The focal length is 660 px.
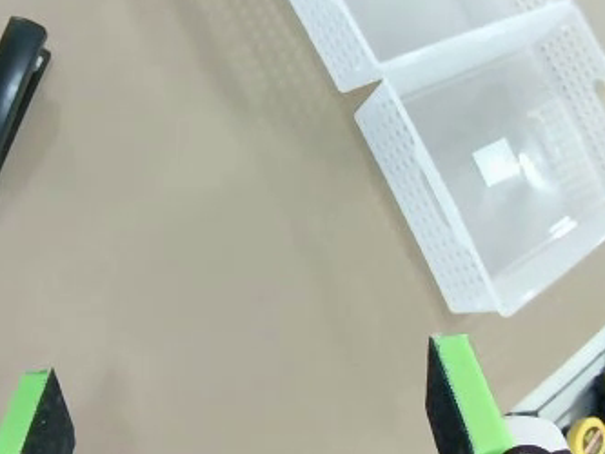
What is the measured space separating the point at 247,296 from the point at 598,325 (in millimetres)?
385

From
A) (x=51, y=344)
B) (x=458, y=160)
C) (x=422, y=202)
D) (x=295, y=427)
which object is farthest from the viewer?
(x=458, y=160)

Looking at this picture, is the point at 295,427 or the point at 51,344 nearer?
the point at 51,344

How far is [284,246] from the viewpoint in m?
0.517

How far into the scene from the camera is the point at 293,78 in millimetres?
557

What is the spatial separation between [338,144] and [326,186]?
41 millimetres

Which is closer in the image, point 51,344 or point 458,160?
point 51,344

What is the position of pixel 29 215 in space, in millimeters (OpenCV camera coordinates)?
(-193, -7, 440)

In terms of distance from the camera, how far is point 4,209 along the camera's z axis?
433mm

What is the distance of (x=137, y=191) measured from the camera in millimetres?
478

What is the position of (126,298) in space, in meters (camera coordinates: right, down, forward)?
(-0.124, 0.052, 0.456)

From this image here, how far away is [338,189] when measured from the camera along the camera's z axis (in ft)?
1.803

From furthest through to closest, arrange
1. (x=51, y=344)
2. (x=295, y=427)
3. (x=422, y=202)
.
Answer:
(x=422, y=202)
(x=295, y=427)
(x=51, y=344)

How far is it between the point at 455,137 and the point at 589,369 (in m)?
0.406

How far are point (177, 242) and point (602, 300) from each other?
17.75 inches

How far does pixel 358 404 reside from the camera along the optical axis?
1.680ft

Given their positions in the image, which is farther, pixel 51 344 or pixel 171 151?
pixel 171 151

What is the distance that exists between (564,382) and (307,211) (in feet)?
1.513

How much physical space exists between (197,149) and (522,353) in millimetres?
350

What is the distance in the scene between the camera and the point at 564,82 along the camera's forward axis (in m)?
0.675

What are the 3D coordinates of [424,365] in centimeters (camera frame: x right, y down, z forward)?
(10.5, 11.7, 54.6)

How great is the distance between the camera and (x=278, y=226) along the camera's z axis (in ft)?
1.704

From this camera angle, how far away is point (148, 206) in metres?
0.479
